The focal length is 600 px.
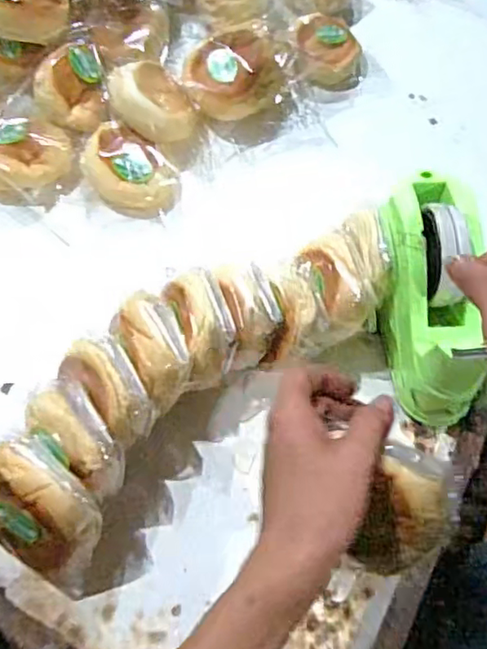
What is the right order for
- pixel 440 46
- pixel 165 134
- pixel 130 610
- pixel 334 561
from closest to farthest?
1. pixel 334 561
2. pixel 130 610
3. pixel 165 134
4. pixel 440 46

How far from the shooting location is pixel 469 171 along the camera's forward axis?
0.65 m

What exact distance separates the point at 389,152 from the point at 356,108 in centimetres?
7.0

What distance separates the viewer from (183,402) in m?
0.53

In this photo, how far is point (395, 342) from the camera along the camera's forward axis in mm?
527

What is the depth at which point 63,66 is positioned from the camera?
0.60 metres

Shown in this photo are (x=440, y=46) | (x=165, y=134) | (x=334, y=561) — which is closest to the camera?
(x=334, y=561)

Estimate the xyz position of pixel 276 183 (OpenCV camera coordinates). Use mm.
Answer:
(37, -155, 646)

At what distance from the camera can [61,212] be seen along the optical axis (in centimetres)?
61.0

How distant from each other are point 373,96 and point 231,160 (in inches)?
7.68

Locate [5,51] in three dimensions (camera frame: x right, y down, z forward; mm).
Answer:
(-261, -299, 638)

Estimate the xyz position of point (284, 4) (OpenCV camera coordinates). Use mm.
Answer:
(52, -410, 736)

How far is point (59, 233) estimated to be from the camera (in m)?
0.60

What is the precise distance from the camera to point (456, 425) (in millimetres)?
525

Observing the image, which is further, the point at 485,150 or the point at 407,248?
the point at 485,150

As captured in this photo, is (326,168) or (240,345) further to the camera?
(326,168)

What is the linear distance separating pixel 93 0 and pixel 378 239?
1.366 feet

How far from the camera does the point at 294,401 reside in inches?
14.29

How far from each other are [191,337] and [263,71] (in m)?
0.33

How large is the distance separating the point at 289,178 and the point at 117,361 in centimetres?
30.4

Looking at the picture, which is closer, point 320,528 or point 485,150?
point 320,528

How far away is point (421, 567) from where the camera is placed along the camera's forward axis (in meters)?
0.48

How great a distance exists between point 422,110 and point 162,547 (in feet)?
1.76
